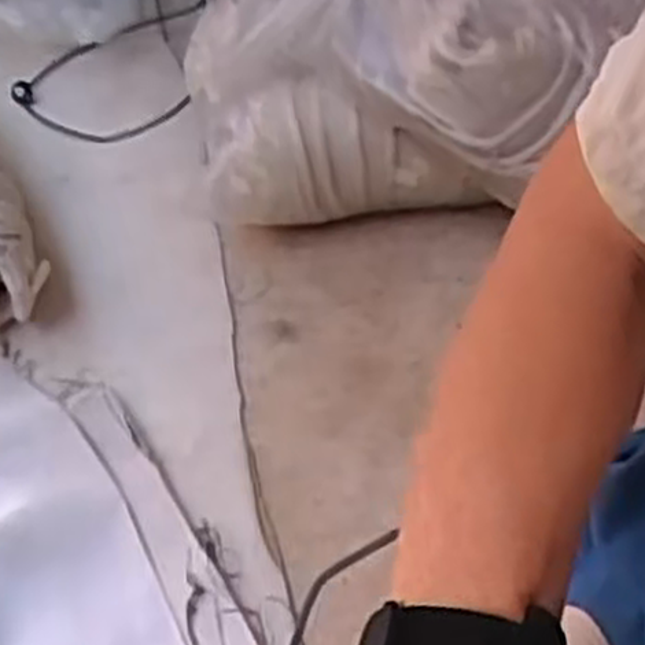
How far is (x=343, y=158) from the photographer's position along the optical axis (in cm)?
102.7

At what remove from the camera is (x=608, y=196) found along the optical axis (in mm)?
331

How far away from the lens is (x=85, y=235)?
1104 millimetres

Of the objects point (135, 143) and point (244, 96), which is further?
point (135, 143)

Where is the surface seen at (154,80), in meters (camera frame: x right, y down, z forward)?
(-0.201, -0.290, 1.295)

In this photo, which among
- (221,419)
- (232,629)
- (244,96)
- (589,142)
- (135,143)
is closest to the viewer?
(589,142)

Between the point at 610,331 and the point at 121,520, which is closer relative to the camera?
the point at 610,331

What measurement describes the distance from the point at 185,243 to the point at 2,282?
0.200 meters

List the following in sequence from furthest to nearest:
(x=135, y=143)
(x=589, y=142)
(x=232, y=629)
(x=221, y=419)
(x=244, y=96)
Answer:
(x=135, y=143), (x=244, y=96), (x=221, y=419), (x=232, y=629), (x=589, y=142)

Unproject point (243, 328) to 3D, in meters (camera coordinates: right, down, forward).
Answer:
(-0.073, 0.005, 1.016)

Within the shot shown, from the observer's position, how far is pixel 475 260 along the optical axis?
3.519 feet

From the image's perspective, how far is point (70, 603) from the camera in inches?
32.87

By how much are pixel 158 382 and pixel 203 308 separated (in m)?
0.103

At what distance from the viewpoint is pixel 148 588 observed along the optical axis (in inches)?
32.94

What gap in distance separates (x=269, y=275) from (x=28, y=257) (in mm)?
231

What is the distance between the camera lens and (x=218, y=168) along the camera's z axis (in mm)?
1026

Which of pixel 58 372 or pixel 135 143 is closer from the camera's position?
pixel 58 372

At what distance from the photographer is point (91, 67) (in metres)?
1.282

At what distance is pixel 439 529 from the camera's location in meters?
0.335

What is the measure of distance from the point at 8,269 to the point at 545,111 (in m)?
0.478

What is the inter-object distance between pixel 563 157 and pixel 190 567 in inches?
22.28

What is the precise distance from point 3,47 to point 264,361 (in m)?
0.560

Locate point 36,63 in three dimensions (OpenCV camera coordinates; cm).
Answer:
(-34.1, -30.9, 128.8)
